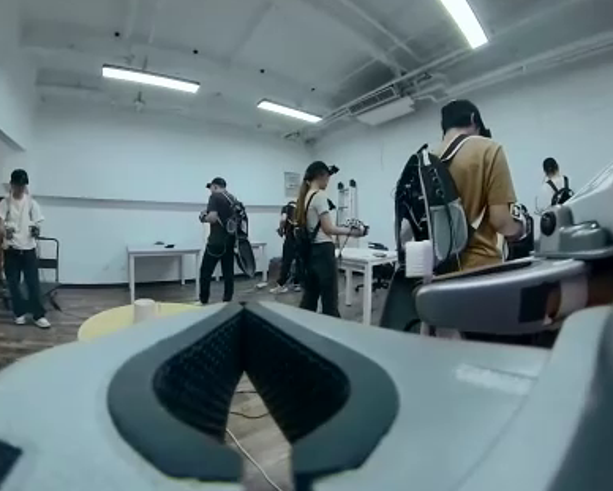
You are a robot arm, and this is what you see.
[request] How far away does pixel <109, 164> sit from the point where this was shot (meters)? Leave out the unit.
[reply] 2.55
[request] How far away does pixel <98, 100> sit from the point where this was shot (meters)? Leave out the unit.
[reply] 2.15
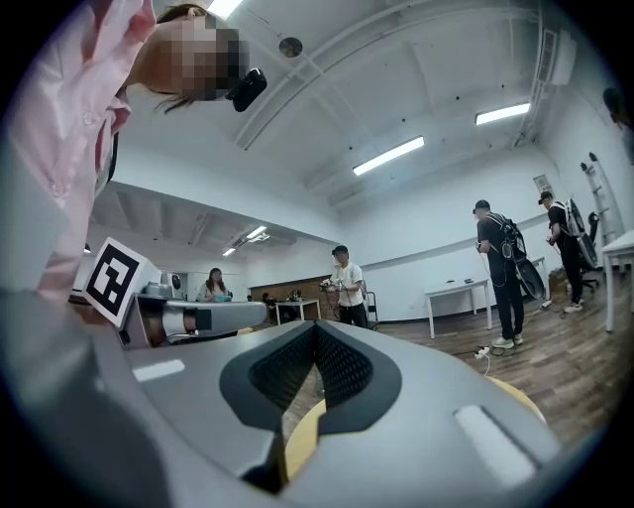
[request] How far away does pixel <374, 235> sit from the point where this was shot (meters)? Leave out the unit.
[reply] 3.25
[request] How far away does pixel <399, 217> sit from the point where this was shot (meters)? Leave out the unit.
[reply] 2.93
